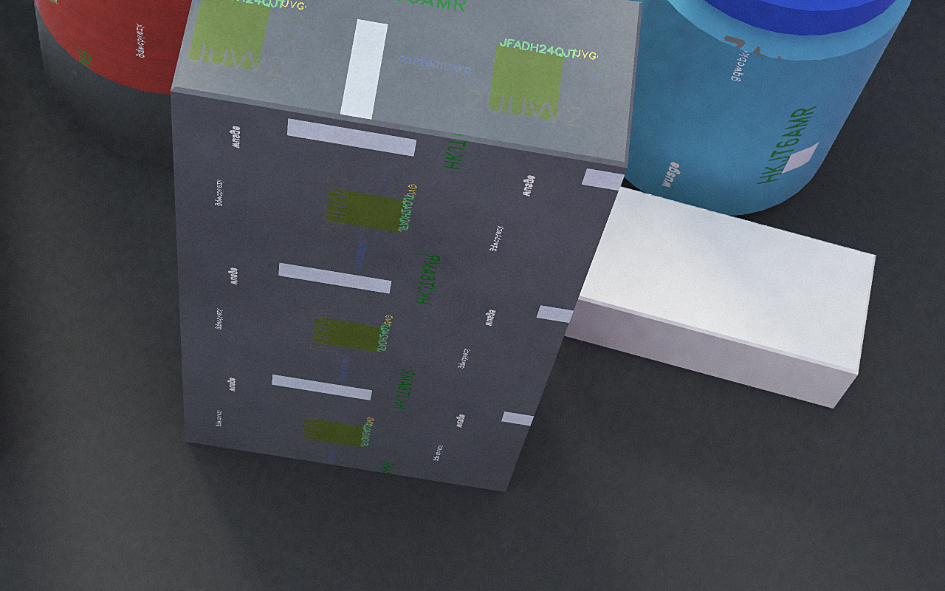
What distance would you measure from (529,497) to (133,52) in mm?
167

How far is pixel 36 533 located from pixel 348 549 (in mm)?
85

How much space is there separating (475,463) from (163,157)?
13.8 cm

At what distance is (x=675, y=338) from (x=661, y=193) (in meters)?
0.05

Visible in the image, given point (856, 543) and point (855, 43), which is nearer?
point (855, 43)

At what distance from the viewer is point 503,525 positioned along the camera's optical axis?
1.708 ft

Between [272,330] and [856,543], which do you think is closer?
[272,330]

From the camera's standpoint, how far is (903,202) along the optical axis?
0.59m

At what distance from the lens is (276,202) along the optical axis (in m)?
0.40

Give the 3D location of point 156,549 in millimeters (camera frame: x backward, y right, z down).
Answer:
(-505, -87, 70)

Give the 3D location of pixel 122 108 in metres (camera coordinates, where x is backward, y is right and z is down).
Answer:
(-0.537, -0.102, -0.054)

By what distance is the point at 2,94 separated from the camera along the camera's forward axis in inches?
22.27

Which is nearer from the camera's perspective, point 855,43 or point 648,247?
point 855,43

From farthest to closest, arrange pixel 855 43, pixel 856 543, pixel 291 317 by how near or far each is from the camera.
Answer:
1. pixel 856 543
2. pixel 855 43
3. pixel 291 317

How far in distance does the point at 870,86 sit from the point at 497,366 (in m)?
0.22

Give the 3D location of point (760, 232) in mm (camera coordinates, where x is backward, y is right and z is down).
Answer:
(-546, 85, -19)

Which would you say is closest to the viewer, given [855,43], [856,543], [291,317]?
[291,317]

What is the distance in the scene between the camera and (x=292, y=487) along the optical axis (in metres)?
0.52

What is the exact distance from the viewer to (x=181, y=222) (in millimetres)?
409

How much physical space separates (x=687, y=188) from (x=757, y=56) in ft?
0.23

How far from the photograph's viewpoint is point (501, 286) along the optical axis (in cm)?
41.7

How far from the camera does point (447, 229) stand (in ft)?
1.30

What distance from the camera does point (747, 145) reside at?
53.4cm
